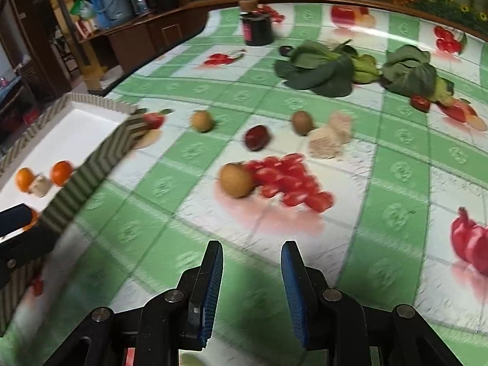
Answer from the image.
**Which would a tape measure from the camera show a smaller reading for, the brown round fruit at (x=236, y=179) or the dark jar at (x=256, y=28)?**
The brown round fruit.

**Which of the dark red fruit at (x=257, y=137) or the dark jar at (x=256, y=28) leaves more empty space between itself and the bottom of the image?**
The dark jar.

